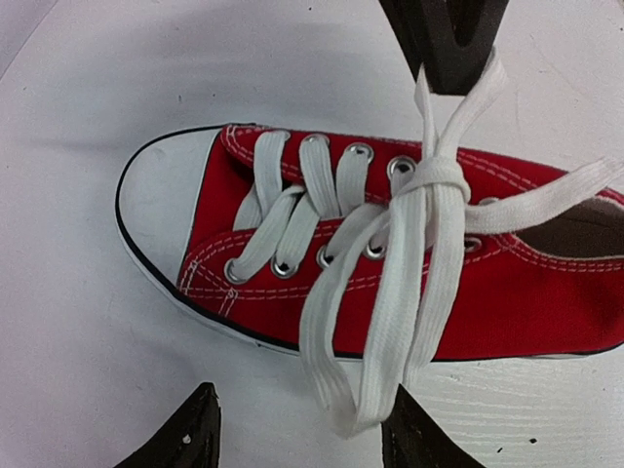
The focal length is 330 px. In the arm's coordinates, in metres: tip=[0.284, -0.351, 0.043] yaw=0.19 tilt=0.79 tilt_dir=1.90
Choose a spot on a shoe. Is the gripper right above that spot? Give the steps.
Shoe: pixel (402, 255)
Going straight down, the gripper lands at: (318, 379)
Error right in the image ≈ 0.029 m
Error up in the image ≈ 0.037 m
Image right, in the arm's axes = (cos(yaw), sin(yaw)) = (cos(0.19), sin(0.19)) = (0.982, 0.189)
Image up, in the arm's axes = (-sin(yaw), cos(yaw)) = (-0.189, 0.982)
Move = error right × image right + error up × image up = 0.029 × (0.982, 0.189) + 0.037 × (-0.189, 0.982) = (0.021, 0.042) m
Goal = tip + move = (0.284, -0.351) + (0.021, 0.042) = (0.305, -0.309) m
Length of the move = √(0.021² + 0.042²) = 0.047 m
Lined up (within 0.02 m)? 0.047 ≥ 0.02, so no
